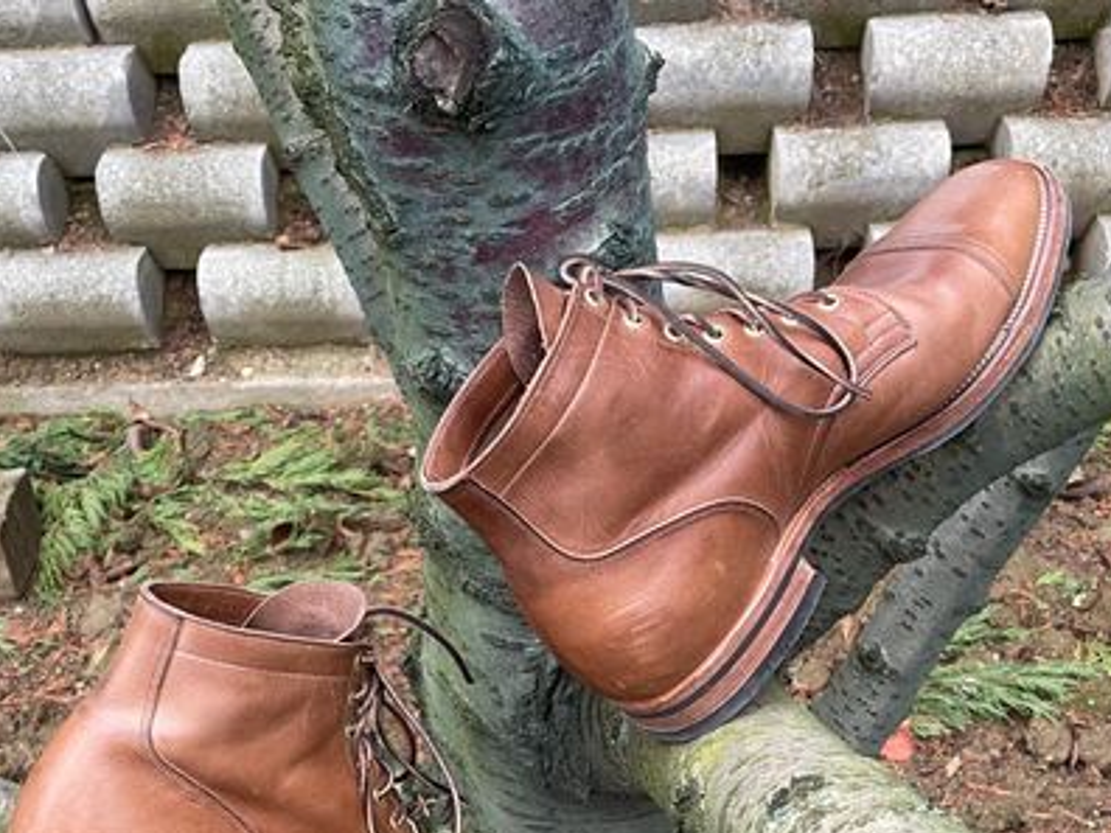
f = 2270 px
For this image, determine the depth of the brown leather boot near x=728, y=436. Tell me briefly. I'd estimate 101.3 cm.
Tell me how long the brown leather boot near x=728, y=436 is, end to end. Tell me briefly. Probably 29.6 cm.
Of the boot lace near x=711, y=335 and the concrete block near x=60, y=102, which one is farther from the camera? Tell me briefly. Farther: the concrete block
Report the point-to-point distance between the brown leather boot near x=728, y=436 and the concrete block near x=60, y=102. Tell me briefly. They're about 176.2 cm apart.
